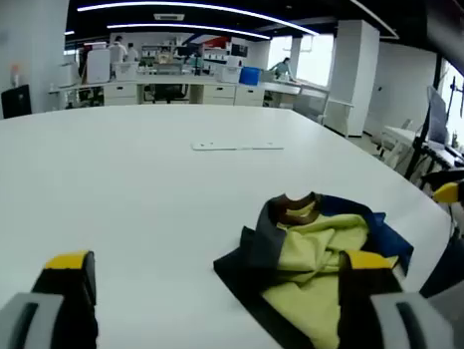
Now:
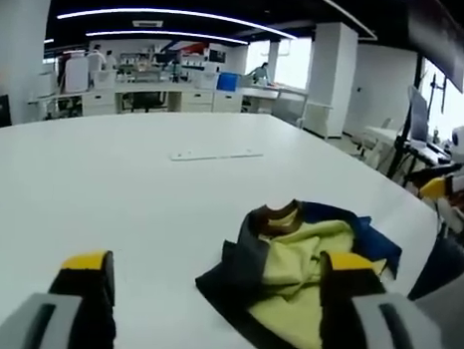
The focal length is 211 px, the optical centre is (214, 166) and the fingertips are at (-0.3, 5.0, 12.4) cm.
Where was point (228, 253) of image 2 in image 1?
[246, 239]
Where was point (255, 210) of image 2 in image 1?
[274, 199]
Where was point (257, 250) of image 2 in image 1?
[274, 238]
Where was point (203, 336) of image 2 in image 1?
[216, 318]
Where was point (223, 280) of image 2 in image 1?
[240, 264]
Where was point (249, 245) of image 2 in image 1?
[267, 233]
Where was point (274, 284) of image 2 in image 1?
[288, 270]
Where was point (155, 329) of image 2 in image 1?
[169, 310]
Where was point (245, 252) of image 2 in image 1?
[263, 239]
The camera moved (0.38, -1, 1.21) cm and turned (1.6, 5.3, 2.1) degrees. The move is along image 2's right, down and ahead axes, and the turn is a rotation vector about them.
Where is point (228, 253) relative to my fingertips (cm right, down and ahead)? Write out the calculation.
In image 1: (246, 239)
Lens distortion: small
Without the rotation = (246, 239) rotated by (-1.6, -5.3, -2.1) degrees = (229, 244)
Shift in y = 244 - 253 = -9 px, too small to triangulate
Depth by eye ~ 28.2 cm
Right of the camera ~ 2.0 cm
Down from the camera ~ 12.4 cm
Offset = (right, down, depth) - fingertips = (2.0, 12.4, 28.2) - (-0.3, 5.0, 12.4) = (2.3, 7.4, 15.8) cm
Between the fingers? no
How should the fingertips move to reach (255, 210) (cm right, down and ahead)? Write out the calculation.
In image 1: (274, 199)
Lens distortion: small
Without the rotation = (274, 199) rotated by (-1.6, -5.3, -2.1) degrees = (255, 202)
Shift in y = 202 - 210 = -8 px, too small to triangulate
Depth by eye ~ 30.1 cm
Right of the camera ~ 6.0 cm
Down from the camera ~ 6.5 cm
Offset = (right, down, depth) - fingertips = (6.0, 6.5, 30.1) - (-0.3, 5.0, 12.4) = (6.3, 1.5, 17.7) cm
Between the fingers? no
